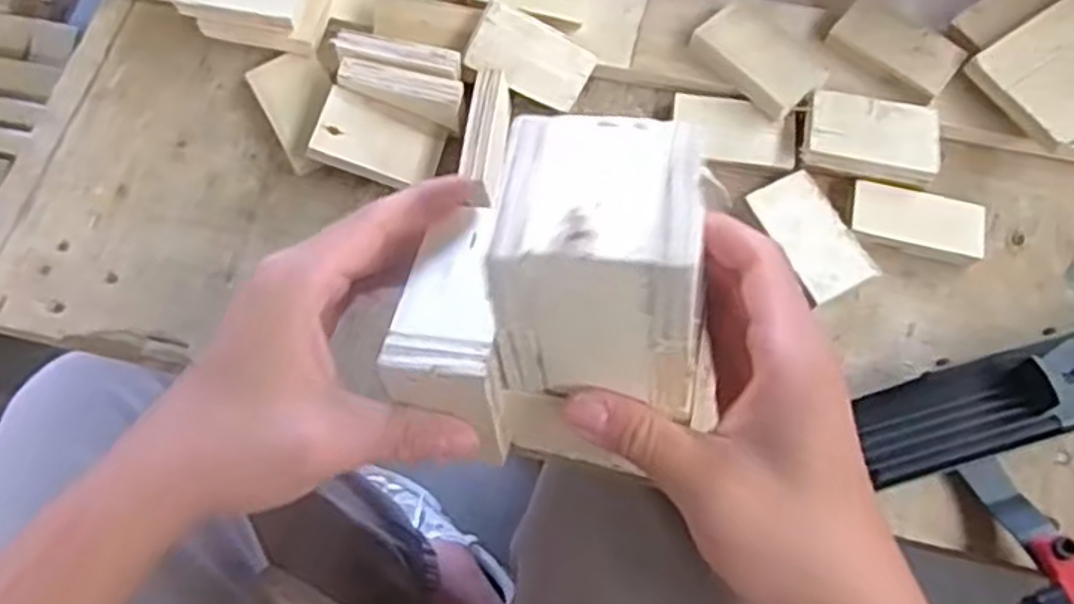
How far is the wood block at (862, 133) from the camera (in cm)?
49.1
